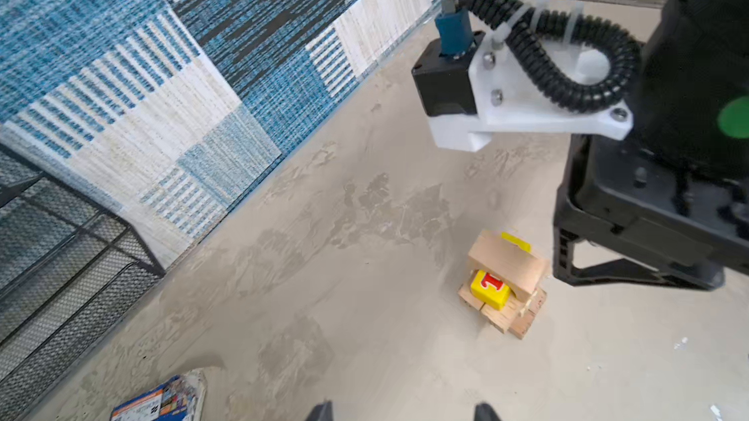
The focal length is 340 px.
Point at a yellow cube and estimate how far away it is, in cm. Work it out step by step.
Pixel: (490, 288)
Edges: (473, 280), (507, 299)
Size in the image = sqrt((507 - 473)^2 + (299 - 280)^2) = 39 px
Physical size ≈ 3.2 cm
Distance from the camera = focal length * physical size / size in the image = 340 * 3.2 / 39 = 27.9 cm
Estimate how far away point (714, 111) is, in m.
0.10
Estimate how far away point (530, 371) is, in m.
0.32
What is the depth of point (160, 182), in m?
0.49
